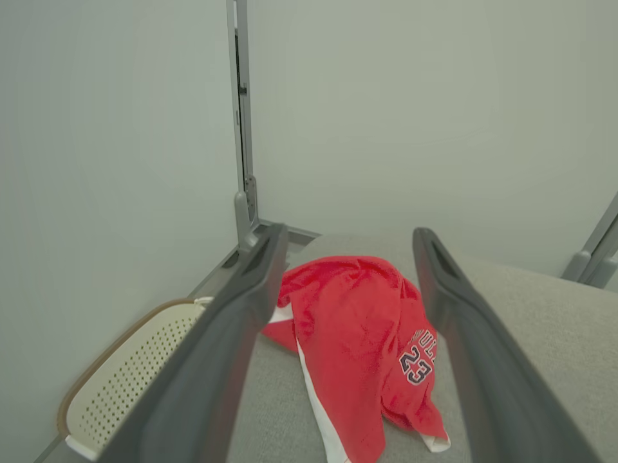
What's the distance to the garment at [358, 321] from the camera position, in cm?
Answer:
33.6 cm
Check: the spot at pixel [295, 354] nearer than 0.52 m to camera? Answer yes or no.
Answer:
yes
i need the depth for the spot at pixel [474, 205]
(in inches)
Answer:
31.2 in
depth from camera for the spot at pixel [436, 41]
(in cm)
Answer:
63.4 cm
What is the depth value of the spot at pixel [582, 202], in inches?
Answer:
27.2 in
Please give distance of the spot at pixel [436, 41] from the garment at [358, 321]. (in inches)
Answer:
24.7 in
